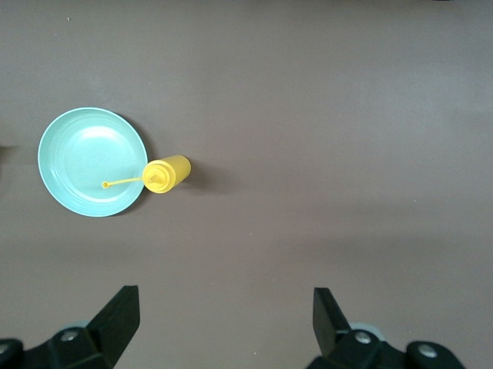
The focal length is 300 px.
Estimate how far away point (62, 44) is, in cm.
52.7
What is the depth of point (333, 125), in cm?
54.8
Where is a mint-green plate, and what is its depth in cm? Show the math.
Location: (89, 146)
Opposite edges: (92, 108), (92, 216)
Span in pixels = 216 - 108 = 108 px
Actual span ≈ 19.8 cm
Depth = focal length × actual span / span in pixels = 300 × 19.8 / 108 = 55.0 cm
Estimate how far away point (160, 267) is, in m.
0.59
